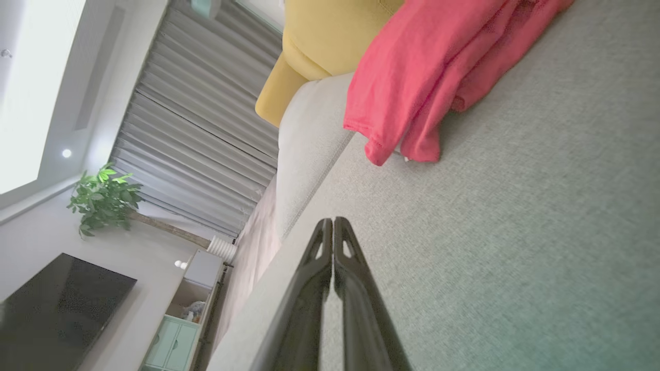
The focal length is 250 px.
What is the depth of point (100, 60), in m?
2.79
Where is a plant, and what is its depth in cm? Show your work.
Location: (103, 198)
Endpoints: (80, 213), (141, 186)
Span in pixels = √((141 − 80)² + (213 − 186)²) = 67 px
True span ≈ 72.9 cm
Distance = focal length × true span / span in pixels = 250 × 72.9 / 67 = 272.0 cm
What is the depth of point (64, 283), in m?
2.13
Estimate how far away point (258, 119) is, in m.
3.57
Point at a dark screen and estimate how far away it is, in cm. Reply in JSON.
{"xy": [57, 309], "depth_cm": 193.4}
